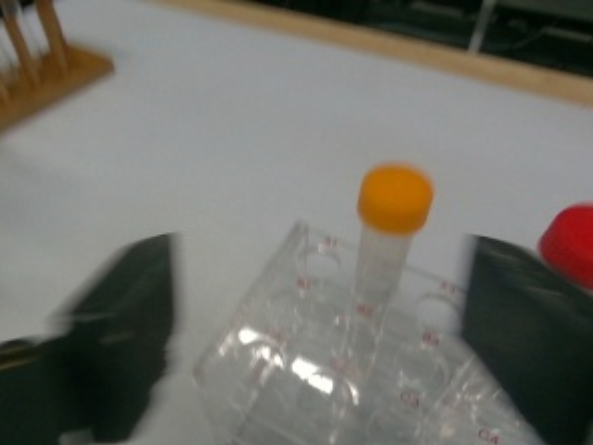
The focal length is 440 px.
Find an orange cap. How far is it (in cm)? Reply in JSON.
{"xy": [395, 195], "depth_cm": 12.2}
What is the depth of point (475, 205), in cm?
29.1
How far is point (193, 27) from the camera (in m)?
0.49
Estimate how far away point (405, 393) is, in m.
0.14
